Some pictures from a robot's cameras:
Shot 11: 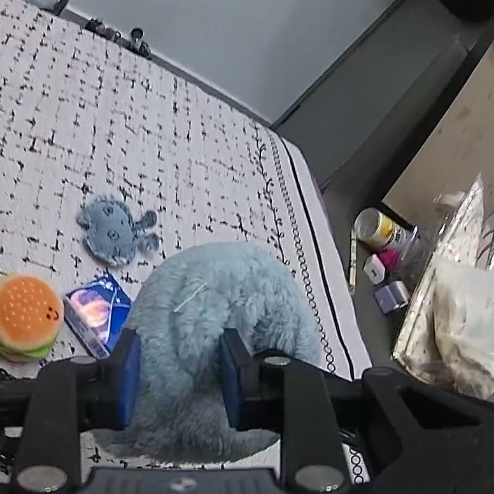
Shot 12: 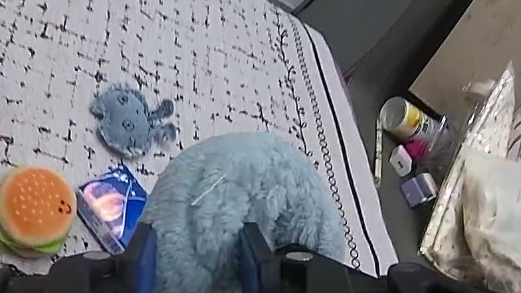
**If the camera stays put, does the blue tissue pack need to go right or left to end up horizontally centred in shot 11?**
right

